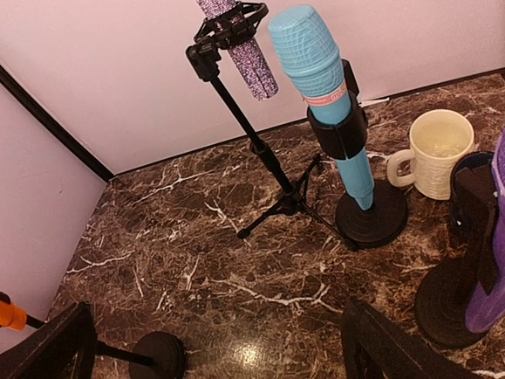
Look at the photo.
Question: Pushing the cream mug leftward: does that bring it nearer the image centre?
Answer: yes

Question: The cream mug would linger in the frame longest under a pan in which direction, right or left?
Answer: right

